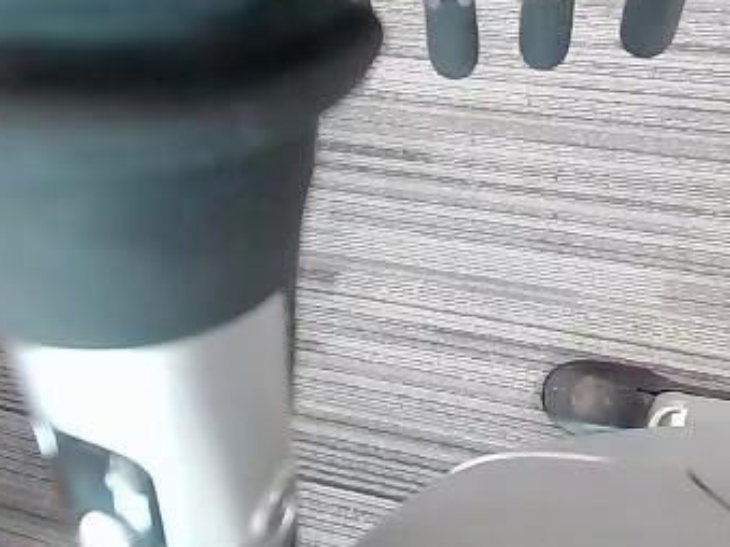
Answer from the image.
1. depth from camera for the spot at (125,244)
2.3 inches
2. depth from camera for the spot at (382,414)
22.3 inches
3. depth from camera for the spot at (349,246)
23.4 inches
